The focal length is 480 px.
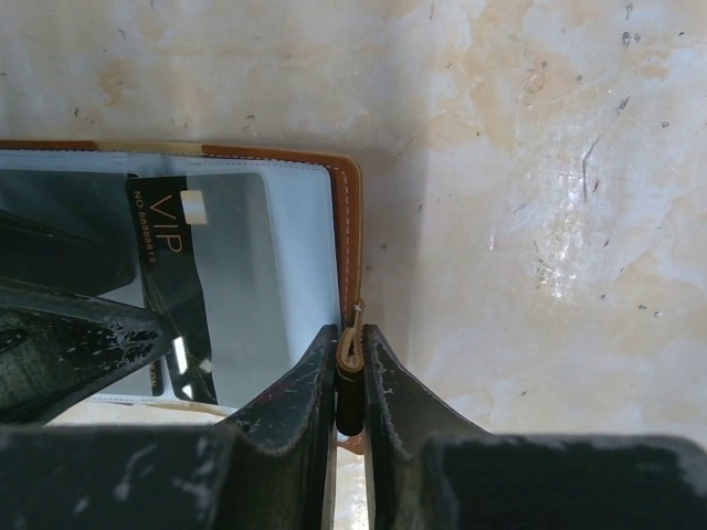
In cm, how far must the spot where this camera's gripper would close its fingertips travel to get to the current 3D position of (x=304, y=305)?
1.8

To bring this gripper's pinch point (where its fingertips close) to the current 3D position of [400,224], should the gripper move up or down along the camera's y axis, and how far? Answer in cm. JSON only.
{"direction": "up", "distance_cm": 3.5}

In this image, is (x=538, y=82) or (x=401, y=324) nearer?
(x=538, y=82)

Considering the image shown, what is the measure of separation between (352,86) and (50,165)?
0.339 feet

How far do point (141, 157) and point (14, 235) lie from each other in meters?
0.043

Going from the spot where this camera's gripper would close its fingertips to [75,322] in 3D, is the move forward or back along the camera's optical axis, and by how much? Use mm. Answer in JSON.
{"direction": "back", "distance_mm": 31}

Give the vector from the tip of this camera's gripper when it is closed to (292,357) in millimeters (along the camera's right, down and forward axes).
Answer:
(-20, 10, 14)

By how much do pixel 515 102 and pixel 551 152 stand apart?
0.019m

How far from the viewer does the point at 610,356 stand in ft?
0.518

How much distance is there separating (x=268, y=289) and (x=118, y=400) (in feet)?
0.293

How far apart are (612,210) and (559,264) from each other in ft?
0.074

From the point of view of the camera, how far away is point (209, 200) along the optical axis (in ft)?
0.494

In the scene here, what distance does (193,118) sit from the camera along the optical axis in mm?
159

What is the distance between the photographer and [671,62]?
13.1 centimetres

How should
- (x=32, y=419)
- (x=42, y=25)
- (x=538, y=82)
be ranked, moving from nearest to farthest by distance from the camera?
(x=32, y=419) < (x=538, y=82) < (x=42, y=25)

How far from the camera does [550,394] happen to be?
0.543 feet

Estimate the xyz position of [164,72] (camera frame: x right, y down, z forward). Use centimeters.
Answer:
(-6.2, -6.3, 15.6)

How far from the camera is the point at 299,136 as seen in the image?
0.155m

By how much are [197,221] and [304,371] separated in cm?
7.5

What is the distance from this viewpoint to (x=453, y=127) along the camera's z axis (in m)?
0.146

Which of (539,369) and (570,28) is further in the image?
(539,369)

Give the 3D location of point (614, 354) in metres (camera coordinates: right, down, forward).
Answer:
(0.088, 0.030, 0.157)

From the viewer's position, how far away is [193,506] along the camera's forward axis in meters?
0.032

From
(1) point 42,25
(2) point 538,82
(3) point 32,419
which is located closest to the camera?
(3) point 32,419

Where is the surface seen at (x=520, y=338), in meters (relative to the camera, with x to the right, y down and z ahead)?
(0.057, 0.025, 0.161)

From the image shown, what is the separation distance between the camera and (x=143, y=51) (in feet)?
0.510

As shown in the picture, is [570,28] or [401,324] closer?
[570,28]
